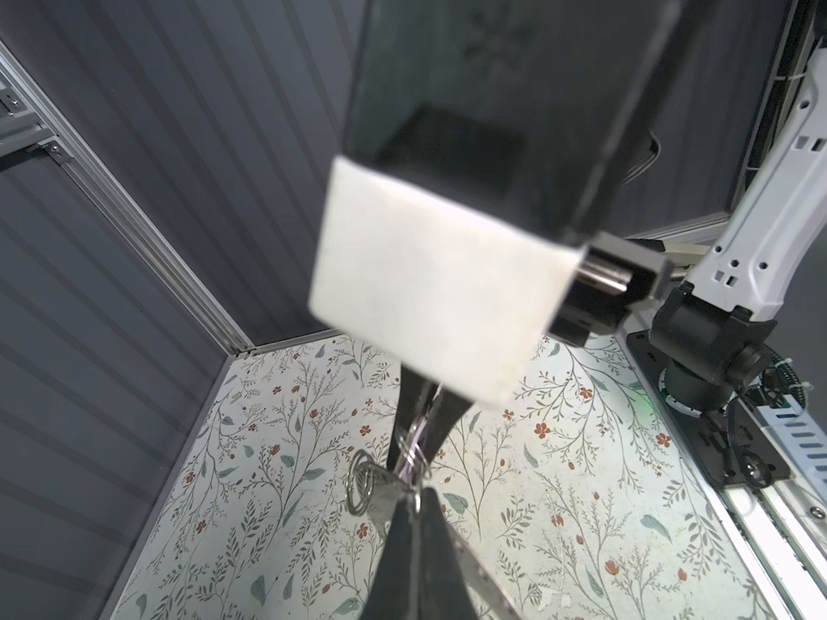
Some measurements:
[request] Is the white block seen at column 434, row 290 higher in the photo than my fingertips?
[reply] yes
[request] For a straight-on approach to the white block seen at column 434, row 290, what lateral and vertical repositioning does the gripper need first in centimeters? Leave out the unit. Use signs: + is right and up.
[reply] (+0.3, +7.2)
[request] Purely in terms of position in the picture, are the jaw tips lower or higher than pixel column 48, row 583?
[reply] higher
